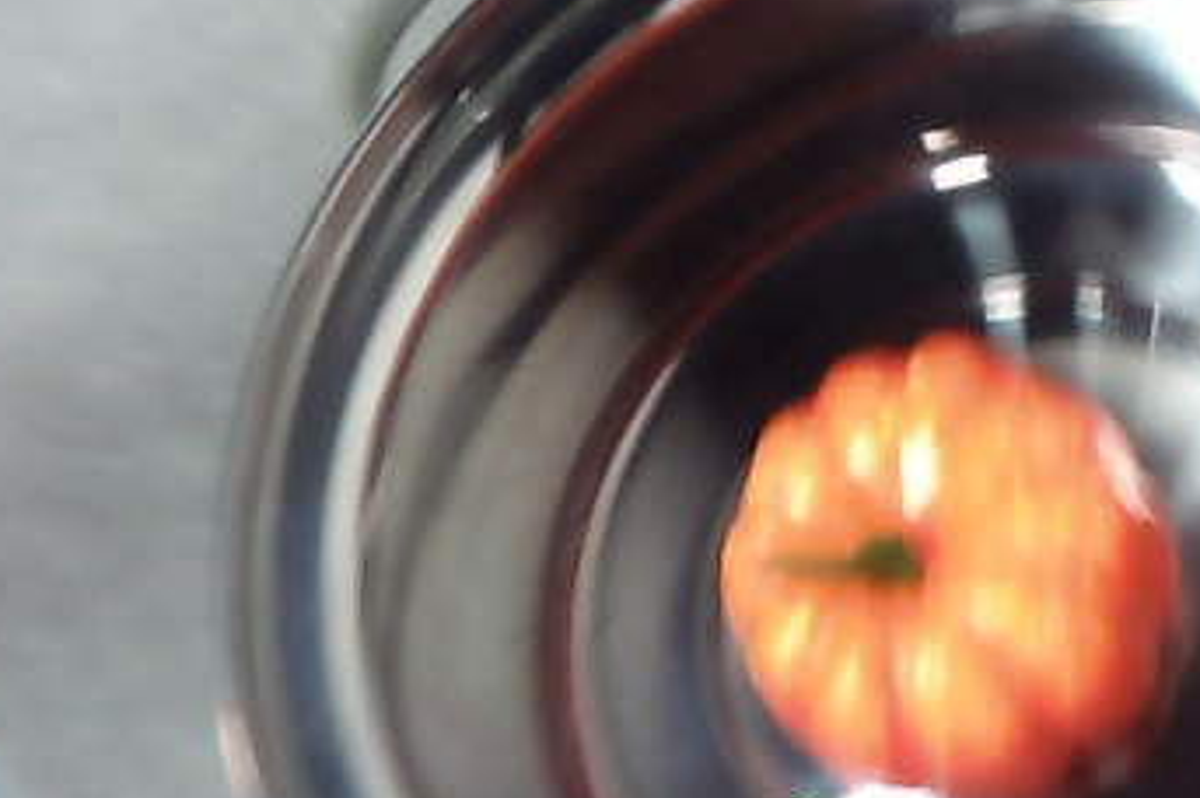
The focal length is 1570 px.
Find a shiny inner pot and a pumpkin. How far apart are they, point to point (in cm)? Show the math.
Shiny inner pot: at (393, 418), depth ≈ 27.0 cm
Pumpkin: at (953, 572), depth ≈ 25.0 cm
Gap in the image plane ≈ 9.8 cm
Depth gap = 27.0 - 25.0 = 2.0 cm
Distance = sqrt(gap in the image plane^2 + depth gap^2) = sqrt(9.8^2 + 2.0^2) = 10.0 cm
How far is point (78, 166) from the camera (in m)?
0.481
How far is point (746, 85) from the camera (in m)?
0.296
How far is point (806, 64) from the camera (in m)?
0.296
